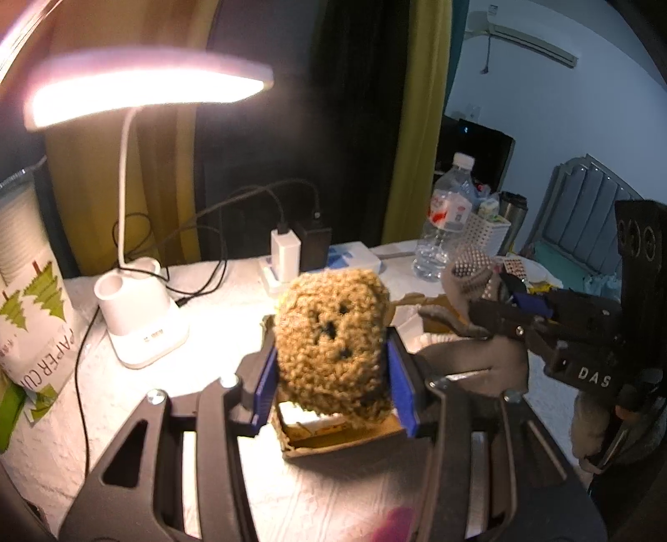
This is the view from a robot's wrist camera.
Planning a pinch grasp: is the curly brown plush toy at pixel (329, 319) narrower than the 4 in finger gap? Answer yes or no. Yes
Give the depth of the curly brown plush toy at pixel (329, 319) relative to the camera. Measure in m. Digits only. 0.100
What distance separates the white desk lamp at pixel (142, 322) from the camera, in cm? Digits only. 23.4
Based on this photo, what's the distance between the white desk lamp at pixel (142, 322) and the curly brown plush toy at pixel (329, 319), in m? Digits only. 0.261
